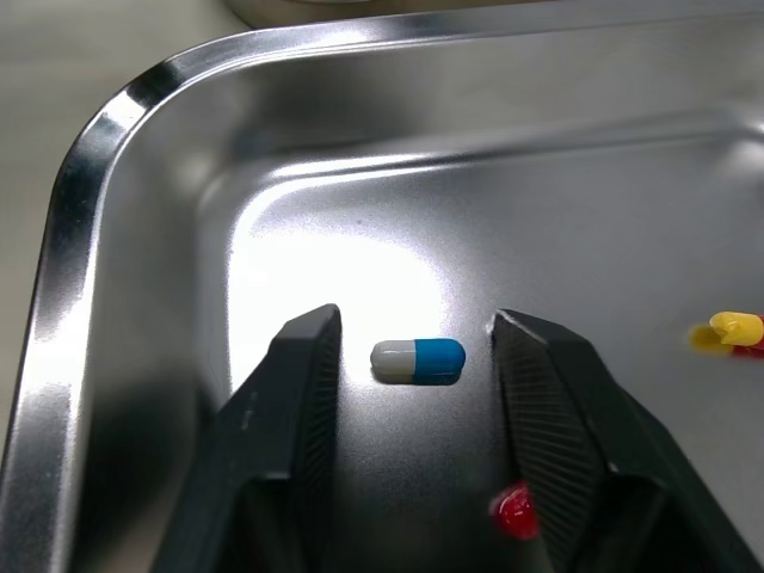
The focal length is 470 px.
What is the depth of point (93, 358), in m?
0.08
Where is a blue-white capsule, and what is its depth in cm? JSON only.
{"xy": [425, 357], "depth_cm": 10.0}
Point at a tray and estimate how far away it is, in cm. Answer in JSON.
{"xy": [427, 172], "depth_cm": 12.3}
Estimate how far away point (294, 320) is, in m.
0.10
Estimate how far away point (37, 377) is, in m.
0.08
